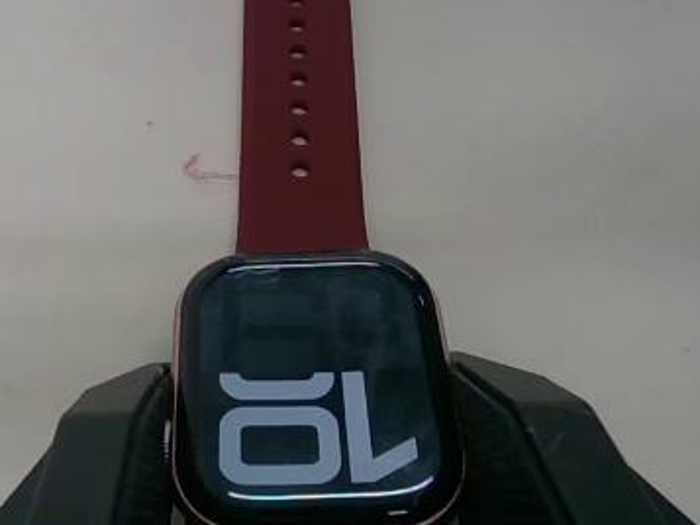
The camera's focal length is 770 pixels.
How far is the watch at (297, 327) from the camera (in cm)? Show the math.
Physical size ≈ 3.3 cm
Opposite edges: (179, 327), (442, 327)
Apparent size = 442 − 179 = 263 px
Distance from the camera = focal length × physical size / apparent size = 770 × 3.3 / 263 = 9.7 cm
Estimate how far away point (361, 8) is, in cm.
14.1
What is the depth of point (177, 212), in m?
0.121
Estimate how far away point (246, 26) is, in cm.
13.3
